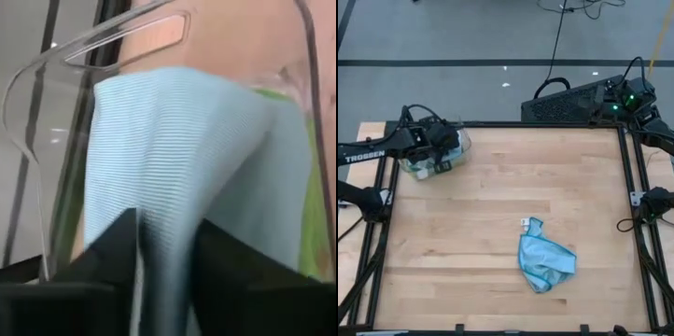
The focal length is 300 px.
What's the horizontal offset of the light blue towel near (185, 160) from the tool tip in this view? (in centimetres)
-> 0.6 centimeters right
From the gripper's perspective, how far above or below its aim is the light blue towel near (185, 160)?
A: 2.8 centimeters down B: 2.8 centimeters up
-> B: 2.8 centimeters up
